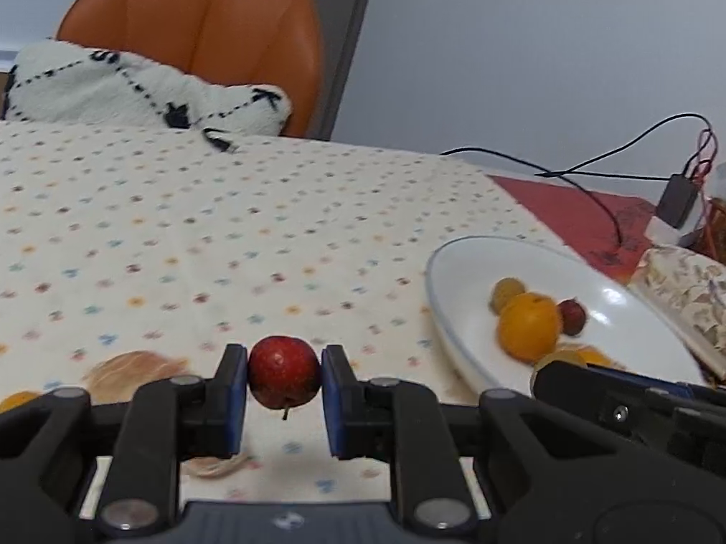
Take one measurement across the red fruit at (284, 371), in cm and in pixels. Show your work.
Real size ~ 2.0 cm
Edge pixels: (284, 336), (284, 409)
Size in pixels = 409 - 336 = 73 px
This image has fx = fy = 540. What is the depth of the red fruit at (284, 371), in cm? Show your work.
Distance = focal length * real size / size in pixels = 540 * 2.0 / 73 = 14.8 cm
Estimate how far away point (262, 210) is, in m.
0.401
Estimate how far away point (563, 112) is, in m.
1.012
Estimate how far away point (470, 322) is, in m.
0.314
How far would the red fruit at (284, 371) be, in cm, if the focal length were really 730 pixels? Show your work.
Distance = focal length * real size / size in pixels = 730 * 2.0 / 73 = 20.0 cm
